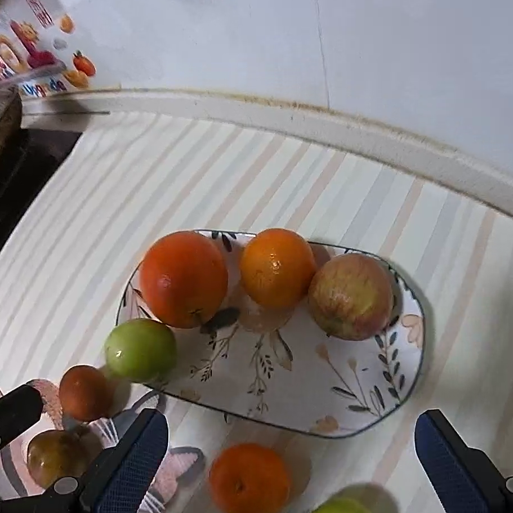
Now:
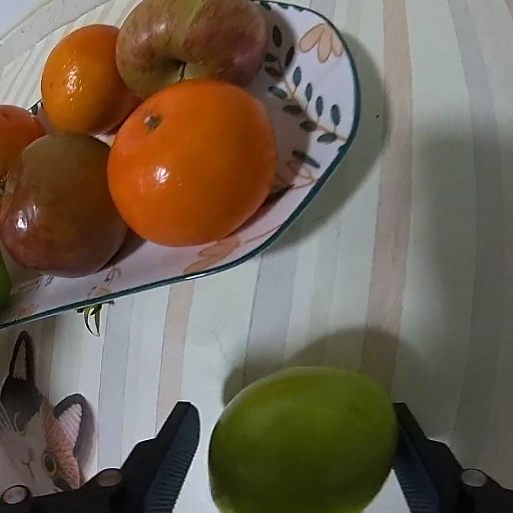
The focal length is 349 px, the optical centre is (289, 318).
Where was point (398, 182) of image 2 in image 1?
[414, 415]
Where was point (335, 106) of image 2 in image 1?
[403, 375]
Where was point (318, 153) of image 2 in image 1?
[386, 398]
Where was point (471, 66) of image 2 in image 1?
[484, 353]
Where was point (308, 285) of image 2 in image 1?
[355, 448]
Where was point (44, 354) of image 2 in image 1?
[177, 414]
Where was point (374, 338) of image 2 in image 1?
[374, 481]
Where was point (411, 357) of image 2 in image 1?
[387, 494]
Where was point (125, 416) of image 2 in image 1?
hidden
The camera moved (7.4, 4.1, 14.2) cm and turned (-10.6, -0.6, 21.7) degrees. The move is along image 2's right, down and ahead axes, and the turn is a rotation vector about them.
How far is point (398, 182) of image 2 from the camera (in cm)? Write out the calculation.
Same point in image 1: (414, 415)
Lens distortion: too large to triangulate
Depth by eye ≈ 12.6 cm
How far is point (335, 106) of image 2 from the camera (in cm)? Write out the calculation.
Same point in image 1: (403, 375)
Lens distortion: too large to triangulate
Depth by eye ≈ 11.1 cm
